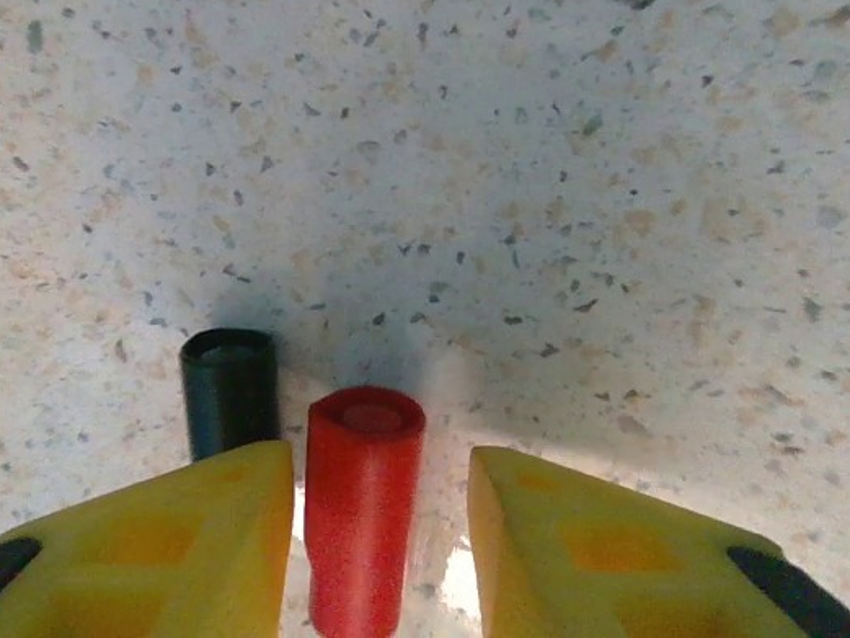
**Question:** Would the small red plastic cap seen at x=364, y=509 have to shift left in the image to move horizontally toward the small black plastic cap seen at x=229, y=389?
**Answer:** Yes

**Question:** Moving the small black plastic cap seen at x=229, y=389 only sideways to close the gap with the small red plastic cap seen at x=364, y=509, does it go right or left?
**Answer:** Right

